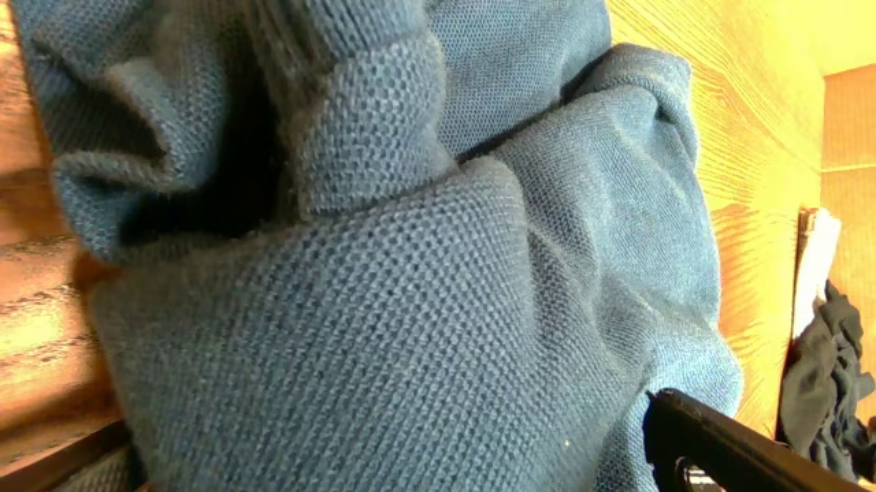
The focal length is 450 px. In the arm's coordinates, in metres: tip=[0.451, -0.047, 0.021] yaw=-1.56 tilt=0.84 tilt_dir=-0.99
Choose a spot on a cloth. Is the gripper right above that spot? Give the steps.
Cloth: at (378, 178)
Where the gripper would land: (347, 366)
Error right in the picture ≈ -0.027 m (measured in the arm's xy plane; from this camera angle, the point appears right of the landing spot)
Error up in the picture ≈ 0.044 m
Picture right, in the arm's axes = (cos(yaw), sin(yaw)) = (cos(-1.56), sin(-1.56)) = (0.011, -1.000)
Picture up, in the arm's axes = (-sin(yaw), cos(yaw)) = (1.000, 0.011)
Move = error right · picture right + error up · picture up = -0.027 · (0.011, -1.000) + 0.044 · (1.000, 0.011) = (0.044, 0.027) m
Target = tip + move = (0.451, -0.047) + (0.044, 0.027) = (0.495, -0.020) m
Distance to move = √(0.044² + 0.027²) = 0.052 m
Lined up (within 0.02 m)? 0.052 ≥ 0.02, so no
